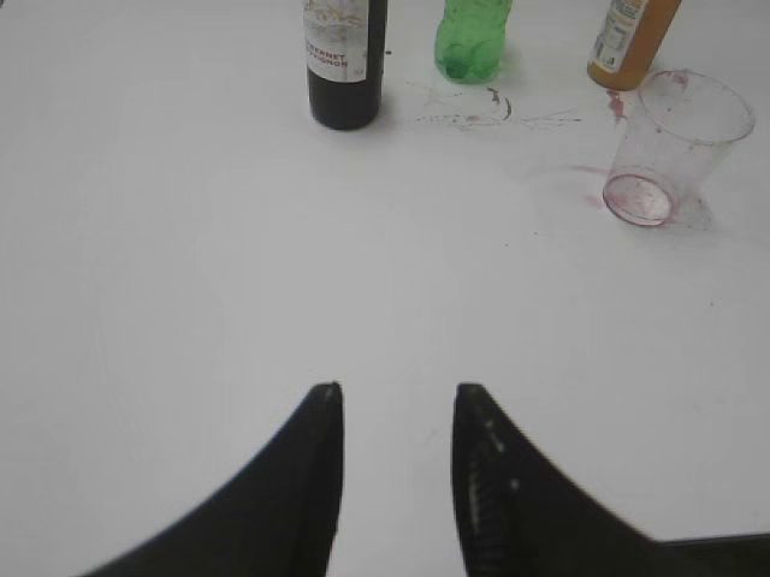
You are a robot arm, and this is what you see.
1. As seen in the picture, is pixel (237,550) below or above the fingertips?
Pixel (237,550) appears below the fingertips in the picture.
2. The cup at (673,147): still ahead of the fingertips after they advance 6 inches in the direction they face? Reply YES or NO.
YES.
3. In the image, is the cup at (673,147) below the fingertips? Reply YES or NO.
NO.
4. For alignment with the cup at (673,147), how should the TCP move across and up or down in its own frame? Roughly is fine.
Along its own axes, the gripper should go toward the cup at (673,147) by 7 inches to the right and 0 inches up.
